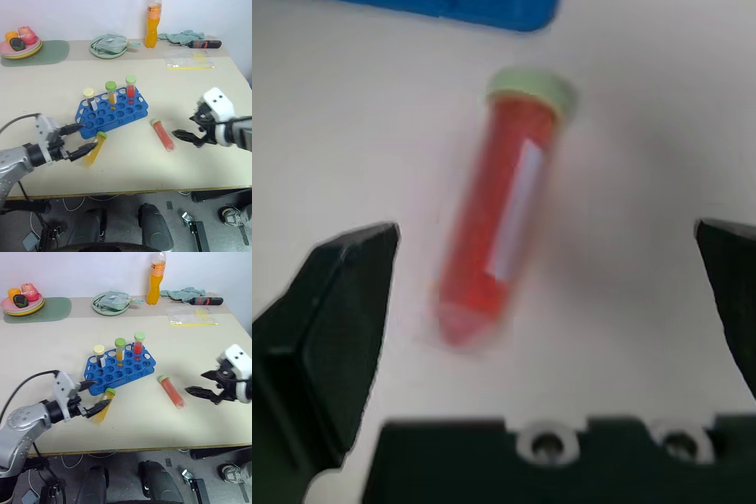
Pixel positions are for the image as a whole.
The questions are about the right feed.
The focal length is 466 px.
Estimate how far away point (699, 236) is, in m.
0.105
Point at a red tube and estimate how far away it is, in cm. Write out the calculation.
Position in the image: (493, 220)
Edges: (465, 346), (537, 70)
Size in pixels = √((537 - 465)² + (346 - 70)²) = 285 px
Real size ≈ 11.6 cm
Distance from the camera = focal length · real size / size in pixels = 466 · 11.6 / 285 = 19.0 cm
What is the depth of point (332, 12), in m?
0.231
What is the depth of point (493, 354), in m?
0.185
